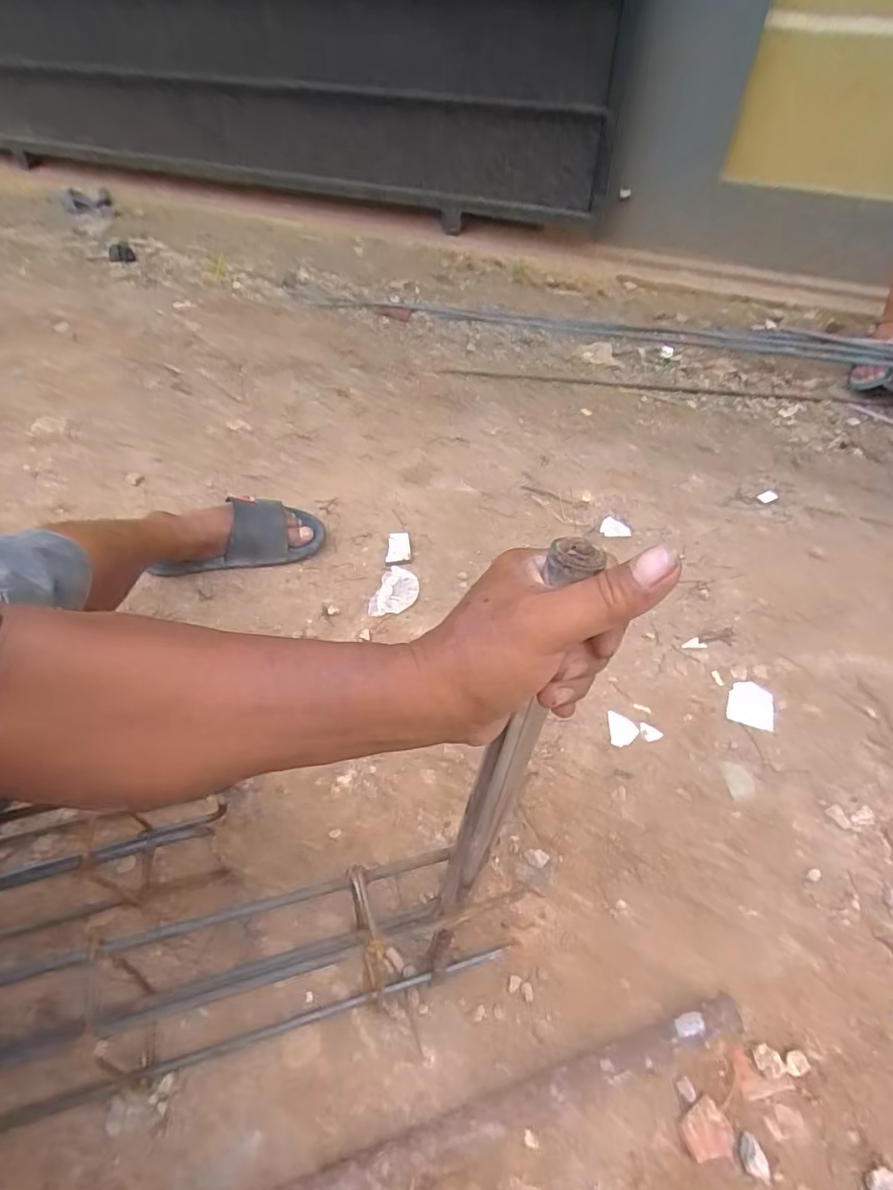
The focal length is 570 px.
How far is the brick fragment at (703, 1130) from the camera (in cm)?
42.3
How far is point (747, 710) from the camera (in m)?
0.671
